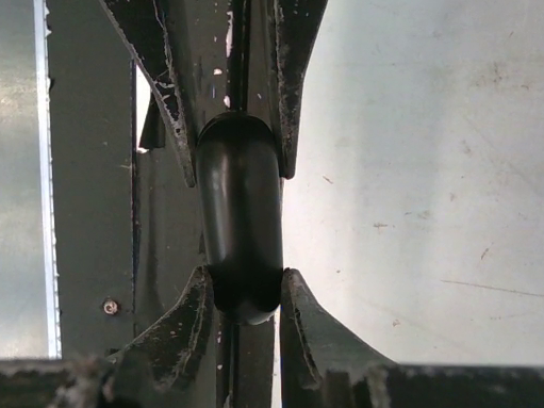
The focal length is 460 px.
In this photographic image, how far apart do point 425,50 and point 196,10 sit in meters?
0.129

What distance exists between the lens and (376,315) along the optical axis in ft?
0.892

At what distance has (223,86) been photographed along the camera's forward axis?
0.878 feet

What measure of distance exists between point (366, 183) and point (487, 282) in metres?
0.086

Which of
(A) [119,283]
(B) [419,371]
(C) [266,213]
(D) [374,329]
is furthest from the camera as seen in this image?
(A) [119,283]

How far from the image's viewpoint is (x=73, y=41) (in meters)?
0.278

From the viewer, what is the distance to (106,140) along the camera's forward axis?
283 millimetres

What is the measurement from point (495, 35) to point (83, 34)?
0.232 m

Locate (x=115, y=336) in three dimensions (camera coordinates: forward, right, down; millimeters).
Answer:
(300, -105, 89)

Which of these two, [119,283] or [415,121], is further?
[119,283]

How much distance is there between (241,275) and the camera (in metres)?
0.131

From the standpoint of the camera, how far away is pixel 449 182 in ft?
0.833

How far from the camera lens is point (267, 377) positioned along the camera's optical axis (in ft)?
0.967

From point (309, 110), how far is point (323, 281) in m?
0.101

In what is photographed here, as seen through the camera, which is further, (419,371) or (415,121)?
(415,121)

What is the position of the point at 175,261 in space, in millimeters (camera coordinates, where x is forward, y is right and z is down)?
(288, -62, 37)

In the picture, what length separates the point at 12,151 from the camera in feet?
0.981

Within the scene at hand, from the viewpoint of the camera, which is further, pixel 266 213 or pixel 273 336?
pixel 273 336

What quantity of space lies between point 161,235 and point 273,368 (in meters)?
0.111

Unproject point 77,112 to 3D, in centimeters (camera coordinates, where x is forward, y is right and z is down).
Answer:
(28.5, -12.3, -5.7)

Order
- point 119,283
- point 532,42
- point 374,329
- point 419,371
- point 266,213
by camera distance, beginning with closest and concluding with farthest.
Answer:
point 419,371
point 266,213
point 532,42
point 374,329
point 119,283

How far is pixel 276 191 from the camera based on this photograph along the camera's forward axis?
0.444ft

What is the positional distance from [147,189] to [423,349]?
19.3 centimetres
